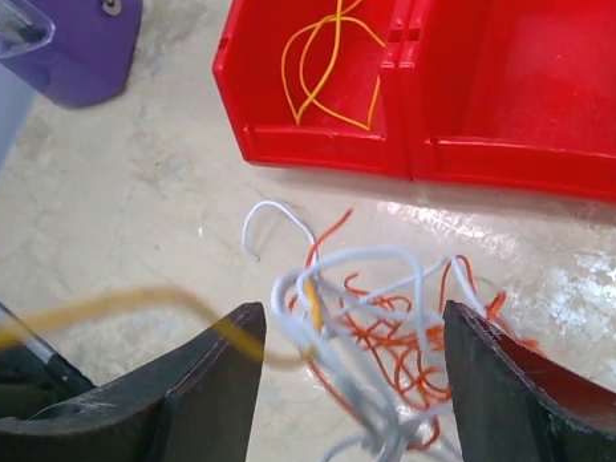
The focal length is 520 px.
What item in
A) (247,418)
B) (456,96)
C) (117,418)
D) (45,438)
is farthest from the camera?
(456,96)

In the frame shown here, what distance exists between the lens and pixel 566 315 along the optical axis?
0.833 ft

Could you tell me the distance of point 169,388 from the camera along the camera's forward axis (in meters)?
0.09

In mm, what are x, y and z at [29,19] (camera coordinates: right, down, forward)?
(-218, -166, 435)

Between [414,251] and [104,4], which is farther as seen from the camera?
[104,4]

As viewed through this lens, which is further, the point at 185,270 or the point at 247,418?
the point at 185,270

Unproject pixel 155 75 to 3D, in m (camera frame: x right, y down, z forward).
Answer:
(-0.131, -0.135, 0.471)

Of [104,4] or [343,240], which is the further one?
[104,4]

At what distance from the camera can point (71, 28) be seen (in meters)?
0.45

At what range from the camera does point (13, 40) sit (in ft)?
1.49

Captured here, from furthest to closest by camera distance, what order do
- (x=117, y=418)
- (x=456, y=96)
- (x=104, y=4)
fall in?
(x=104, y=4)
(x=456, y=96)
(x=117, y=418)

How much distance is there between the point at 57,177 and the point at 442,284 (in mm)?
384

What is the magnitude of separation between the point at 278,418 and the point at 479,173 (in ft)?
0.63

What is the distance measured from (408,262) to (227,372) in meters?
0.21

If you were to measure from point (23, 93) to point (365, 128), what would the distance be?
44.6 cm

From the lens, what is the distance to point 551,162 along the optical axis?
237 millimetres

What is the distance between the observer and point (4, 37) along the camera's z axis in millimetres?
455

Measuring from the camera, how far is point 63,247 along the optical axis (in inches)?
18.76

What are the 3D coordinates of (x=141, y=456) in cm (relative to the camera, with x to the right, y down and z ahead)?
(-2.1, 2.9, 6.7)

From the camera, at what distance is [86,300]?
442mm

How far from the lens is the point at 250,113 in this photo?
333 millimetres

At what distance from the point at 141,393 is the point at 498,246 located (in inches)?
9.36

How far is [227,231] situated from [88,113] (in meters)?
0.22
